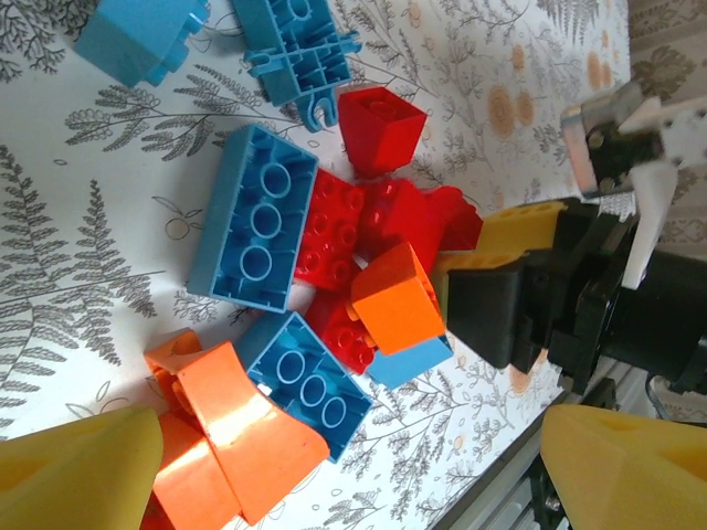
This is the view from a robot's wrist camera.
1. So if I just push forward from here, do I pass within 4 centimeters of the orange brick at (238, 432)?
No
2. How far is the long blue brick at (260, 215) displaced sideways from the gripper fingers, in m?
left by 0.038
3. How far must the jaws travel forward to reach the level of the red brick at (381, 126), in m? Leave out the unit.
0.131
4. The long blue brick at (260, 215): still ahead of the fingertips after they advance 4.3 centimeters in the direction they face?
Yes
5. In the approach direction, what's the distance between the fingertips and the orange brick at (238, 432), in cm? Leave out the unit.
3.4
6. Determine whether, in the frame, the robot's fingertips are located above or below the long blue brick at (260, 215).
Below
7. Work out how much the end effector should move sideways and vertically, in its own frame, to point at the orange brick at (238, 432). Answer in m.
left by 0.041, down by 0.040
